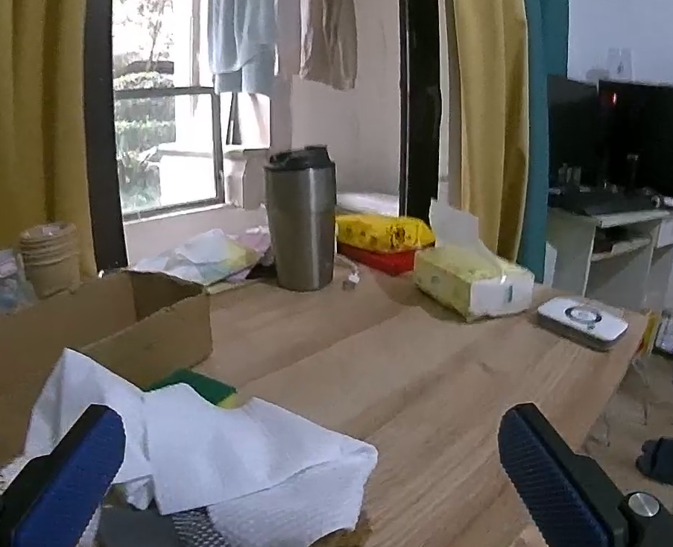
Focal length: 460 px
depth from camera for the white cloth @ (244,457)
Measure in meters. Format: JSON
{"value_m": 0.231}
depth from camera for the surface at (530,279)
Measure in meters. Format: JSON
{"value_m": 0.476}
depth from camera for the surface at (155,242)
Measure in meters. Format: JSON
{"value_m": 2.152}
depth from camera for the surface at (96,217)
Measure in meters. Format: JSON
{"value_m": 0.637}
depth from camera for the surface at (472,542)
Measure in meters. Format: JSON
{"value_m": 0.218}
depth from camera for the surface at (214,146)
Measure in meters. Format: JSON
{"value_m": 2.314}
